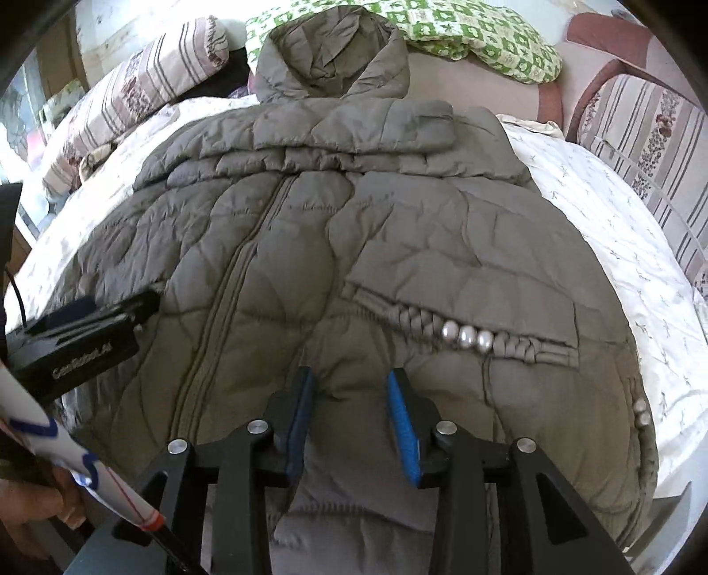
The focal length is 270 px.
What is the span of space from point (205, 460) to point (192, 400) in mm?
57

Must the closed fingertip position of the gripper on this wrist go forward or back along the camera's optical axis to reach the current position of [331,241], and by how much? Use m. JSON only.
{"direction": "forward", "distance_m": 0.040}

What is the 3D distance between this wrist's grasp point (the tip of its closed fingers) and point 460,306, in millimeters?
66

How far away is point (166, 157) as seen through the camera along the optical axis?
0.24m

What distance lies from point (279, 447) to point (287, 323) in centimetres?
7.5

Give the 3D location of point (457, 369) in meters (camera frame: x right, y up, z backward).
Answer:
(0.051, -0.030, -0.120)

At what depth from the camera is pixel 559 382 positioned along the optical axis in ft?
0.33

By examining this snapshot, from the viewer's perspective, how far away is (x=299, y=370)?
0.363 feet

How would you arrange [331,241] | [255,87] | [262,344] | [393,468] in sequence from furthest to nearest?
1. [255,87]
2. [331,241]
3. [262,344]
4. [393,468]

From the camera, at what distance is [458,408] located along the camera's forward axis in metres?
0.11

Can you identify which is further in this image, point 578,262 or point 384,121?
point 384,121

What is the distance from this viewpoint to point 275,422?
0.08m

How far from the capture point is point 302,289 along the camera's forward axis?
146 mm

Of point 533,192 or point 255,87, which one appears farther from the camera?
point 255,87

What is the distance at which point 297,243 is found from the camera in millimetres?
166

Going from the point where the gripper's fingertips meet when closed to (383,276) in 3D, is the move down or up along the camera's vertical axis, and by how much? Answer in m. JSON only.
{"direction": "up", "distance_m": 0.052}

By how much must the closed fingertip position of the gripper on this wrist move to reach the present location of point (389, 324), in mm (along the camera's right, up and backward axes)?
(19, 27, -6)

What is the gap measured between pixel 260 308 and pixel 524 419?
0.14 metres

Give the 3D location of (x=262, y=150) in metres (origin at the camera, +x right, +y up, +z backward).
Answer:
(-0.089, 0.157, -0.233)

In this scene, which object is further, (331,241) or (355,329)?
(331,241)

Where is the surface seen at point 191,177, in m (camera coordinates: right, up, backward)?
(-0.170, 0.138, -0.233)

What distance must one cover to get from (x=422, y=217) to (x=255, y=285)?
0.395 feet

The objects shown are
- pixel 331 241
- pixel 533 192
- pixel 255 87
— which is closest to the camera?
pixel 331 241

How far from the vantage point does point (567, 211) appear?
0.24 metres

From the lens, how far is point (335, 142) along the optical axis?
0.23 m

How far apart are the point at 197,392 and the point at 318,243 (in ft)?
0.36
